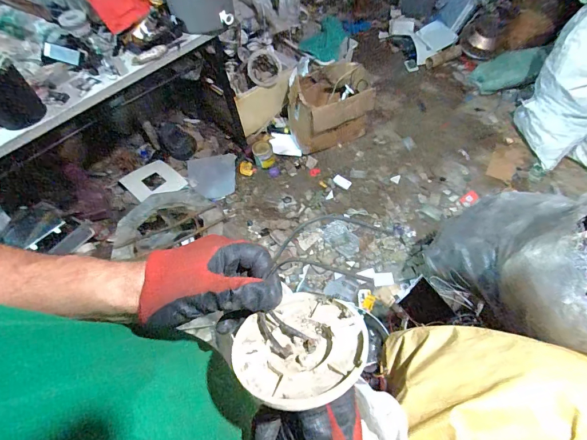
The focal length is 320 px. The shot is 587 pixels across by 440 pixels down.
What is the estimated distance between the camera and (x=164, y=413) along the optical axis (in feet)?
0.821

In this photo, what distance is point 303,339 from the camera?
271 millimetres

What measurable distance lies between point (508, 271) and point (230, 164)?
1375 mm

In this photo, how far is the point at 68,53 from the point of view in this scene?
3.385 feet

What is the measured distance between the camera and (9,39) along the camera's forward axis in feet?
3.917

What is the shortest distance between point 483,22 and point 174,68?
1949 millimetres

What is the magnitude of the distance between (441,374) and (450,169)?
1.237 metres

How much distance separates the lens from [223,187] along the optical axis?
67.54 inches

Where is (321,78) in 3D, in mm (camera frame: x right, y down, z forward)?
(148, -744, 1696)

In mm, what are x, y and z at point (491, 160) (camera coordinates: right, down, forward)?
(1019, -307, 1667)

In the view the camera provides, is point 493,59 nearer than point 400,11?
Yes

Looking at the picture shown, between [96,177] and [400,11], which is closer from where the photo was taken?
[96,177]

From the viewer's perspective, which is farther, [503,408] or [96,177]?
[96,177]

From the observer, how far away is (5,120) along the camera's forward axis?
95.0cm

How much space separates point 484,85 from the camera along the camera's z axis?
76.83 inches

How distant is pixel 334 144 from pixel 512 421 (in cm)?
150.9

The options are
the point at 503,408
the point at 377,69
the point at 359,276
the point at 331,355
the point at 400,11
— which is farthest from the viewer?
the point at 400,11

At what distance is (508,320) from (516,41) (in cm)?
199.5

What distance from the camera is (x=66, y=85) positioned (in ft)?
3.394

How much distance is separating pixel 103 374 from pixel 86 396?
0.99 inches

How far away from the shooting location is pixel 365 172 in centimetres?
169.4

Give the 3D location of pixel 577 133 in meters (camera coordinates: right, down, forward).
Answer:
(1.357, -0.414, 1.549)

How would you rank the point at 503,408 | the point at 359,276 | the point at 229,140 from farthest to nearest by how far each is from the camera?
1. the point at 229,140
2. the point at 359,276
3. the point at 503,408
